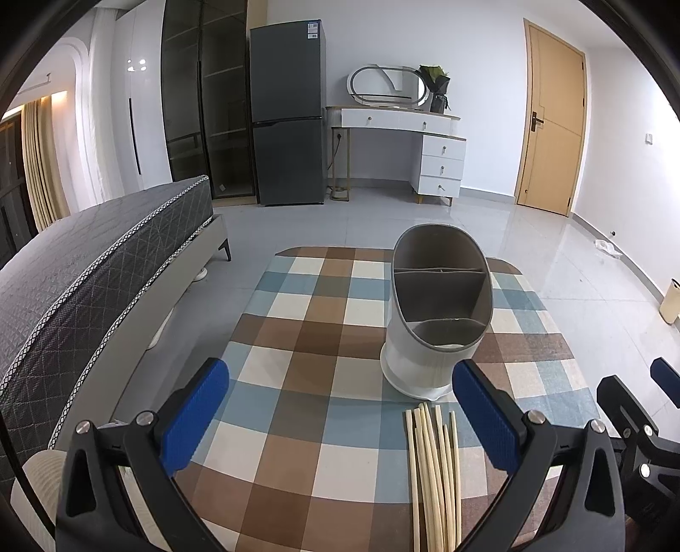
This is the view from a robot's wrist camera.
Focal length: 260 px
<question>How far back from the lens is the holder seen at [440, 310]? Answer in centimetres. Round it.</question>
<answer>28 centimetres</answer>
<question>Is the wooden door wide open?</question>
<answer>No, the wooden door looks closed.</answer>
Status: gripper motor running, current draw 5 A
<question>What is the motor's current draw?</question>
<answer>The gripper motor is drawing 5 A.</answer>
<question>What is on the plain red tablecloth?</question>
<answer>The cloth isn't plain red; it's checked brown, blue and white</answer>
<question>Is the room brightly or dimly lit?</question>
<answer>Brightly lit</answer>
